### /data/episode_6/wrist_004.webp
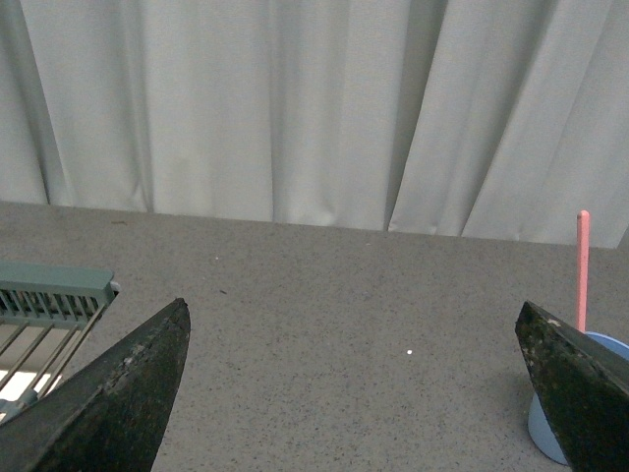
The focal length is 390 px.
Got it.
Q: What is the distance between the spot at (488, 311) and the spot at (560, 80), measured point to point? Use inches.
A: 12.7
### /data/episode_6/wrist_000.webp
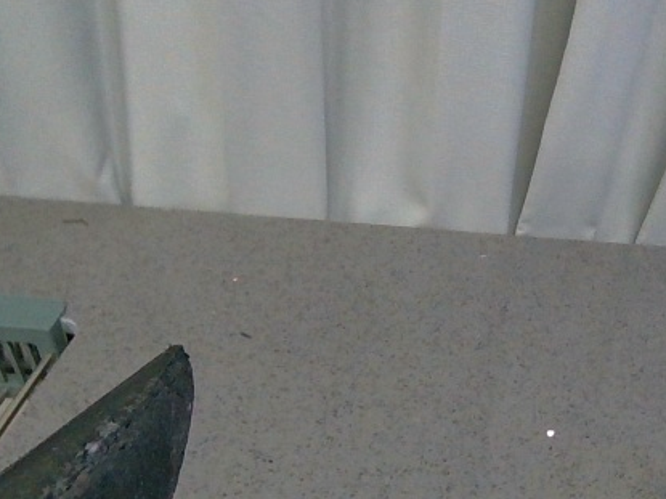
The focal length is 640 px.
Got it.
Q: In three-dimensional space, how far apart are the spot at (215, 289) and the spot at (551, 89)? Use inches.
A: 14.0
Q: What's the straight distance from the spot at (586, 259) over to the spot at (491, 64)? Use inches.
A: 8.3
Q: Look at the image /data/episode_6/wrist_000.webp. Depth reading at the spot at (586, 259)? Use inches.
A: 24.0
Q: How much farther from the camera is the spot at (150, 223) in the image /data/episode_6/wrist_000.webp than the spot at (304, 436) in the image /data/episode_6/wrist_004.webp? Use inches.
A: 11.9
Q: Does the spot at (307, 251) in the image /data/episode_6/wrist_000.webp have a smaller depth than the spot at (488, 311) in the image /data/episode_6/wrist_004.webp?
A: no
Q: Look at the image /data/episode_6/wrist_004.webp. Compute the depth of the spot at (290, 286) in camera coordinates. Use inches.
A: 20.8
